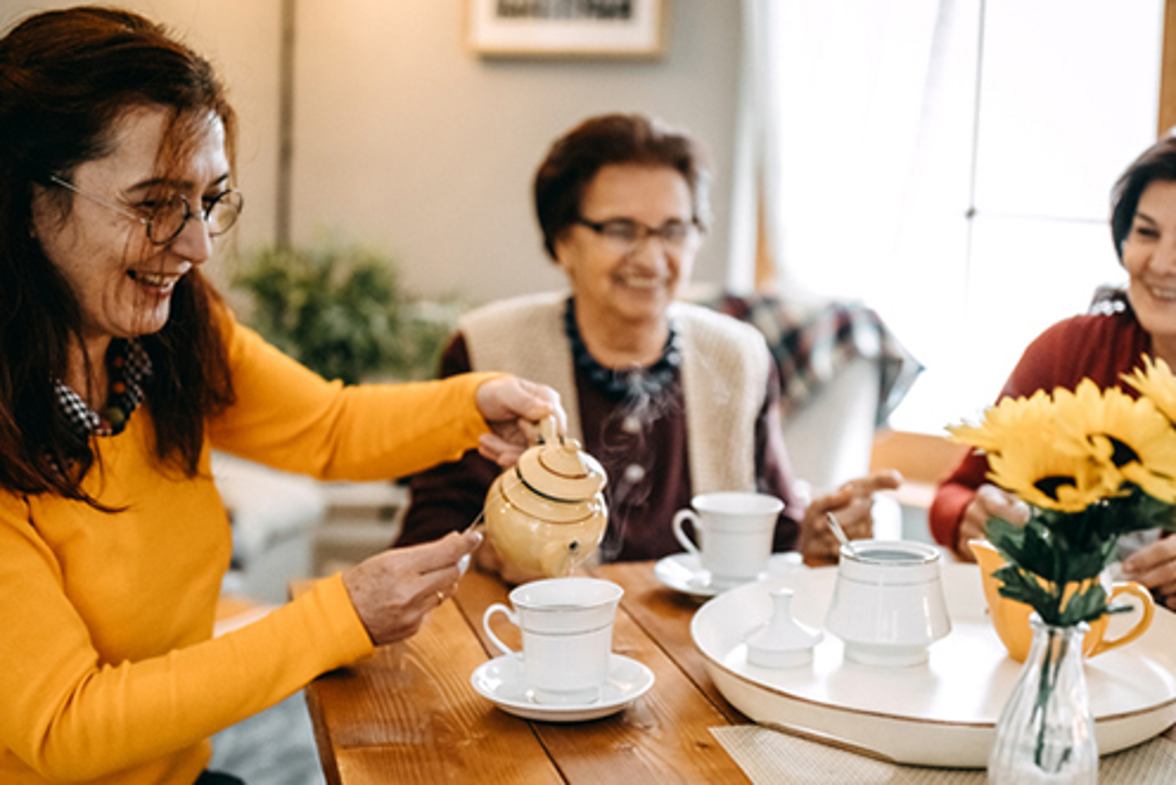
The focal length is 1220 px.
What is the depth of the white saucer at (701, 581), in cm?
159.5
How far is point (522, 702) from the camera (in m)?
1.185
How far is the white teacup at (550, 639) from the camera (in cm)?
115.0
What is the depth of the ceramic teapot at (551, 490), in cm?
125.1
